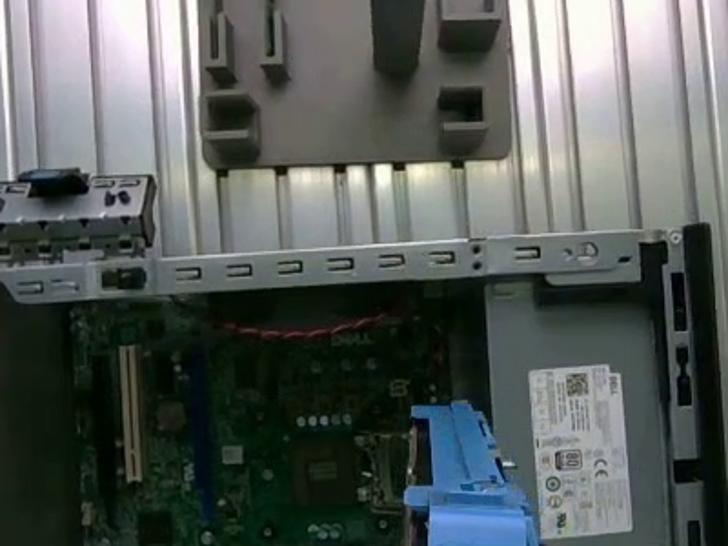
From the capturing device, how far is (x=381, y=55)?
0.465 m

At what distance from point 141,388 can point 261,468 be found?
9.2cm

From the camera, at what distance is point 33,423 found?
0.407m

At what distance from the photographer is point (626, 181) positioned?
0.486 metres

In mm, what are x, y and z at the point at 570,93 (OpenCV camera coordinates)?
(143, -124, 493)

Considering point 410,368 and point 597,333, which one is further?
point 410,368

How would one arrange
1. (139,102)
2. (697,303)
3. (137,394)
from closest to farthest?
1. (697,303)
2. (137,394)
3. (139,102)

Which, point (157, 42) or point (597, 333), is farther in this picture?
point (157, 42)

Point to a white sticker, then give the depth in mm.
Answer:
[579, 434], 320 mm

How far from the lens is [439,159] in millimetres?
487

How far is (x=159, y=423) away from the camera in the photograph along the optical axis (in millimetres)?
466

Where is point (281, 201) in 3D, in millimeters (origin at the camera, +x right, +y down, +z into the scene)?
(-55, -48, 497)

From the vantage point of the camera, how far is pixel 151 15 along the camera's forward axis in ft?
1.673

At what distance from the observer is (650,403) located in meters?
0.319

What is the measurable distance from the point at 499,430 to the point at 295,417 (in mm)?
179

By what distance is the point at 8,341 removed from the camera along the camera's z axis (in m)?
0.378

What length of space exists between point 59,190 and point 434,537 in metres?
0.308

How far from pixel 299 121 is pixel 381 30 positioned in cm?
9.8
